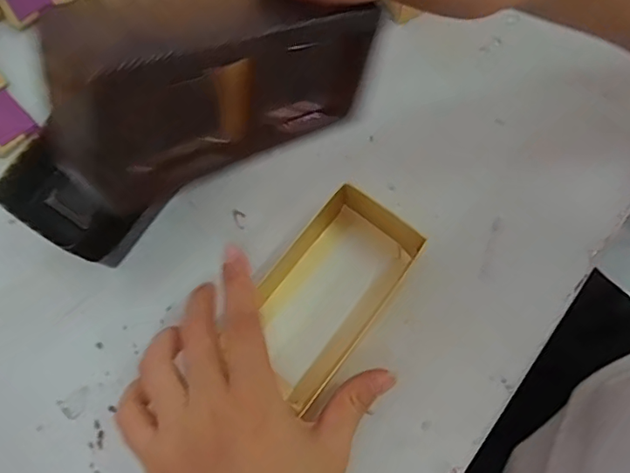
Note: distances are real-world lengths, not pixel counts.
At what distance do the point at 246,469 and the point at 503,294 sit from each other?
0.171 meters

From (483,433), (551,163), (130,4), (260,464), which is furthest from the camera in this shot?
(551,163)

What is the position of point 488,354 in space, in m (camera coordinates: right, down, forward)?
(0.096, 0.066, 0.285)

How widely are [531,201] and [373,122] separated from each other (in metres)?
0.107

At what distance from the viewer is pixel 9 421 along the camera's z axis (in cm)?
27.9

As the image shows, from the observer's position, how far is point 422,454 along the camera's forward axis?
0.889 ft

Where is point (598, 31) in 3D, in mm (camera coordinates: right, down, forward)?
(130, -94, 235)

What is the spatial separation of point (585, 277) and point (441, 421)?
117mm

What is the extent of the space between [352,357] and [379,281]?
1.81 inches

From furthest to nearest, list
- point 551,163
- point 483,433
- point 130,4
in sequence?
point 551,163, point 483,433, point 130,4

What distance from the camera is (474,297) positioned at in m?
0.295

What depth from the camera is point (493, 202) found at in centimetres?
30.9

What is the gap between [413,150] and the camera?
0.321 meters

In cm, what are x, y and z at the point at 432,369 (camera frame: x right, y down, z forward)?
(6.5, 7.4, 28.4)

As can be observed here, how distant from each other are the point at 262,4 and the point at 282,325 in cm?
18.0

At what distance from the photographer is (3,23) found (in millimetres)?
348

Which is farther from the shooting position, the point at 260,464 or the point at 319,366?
the point at 319,366

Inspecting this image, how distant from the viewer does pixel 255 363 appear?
232 mm

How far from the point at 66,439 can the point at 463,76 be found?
0.316 metres

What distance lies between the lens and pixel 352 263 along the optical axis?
298 mm

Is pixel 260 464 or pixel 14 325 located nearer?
pixel 260 464

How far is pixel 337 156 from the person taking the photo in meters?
0.319
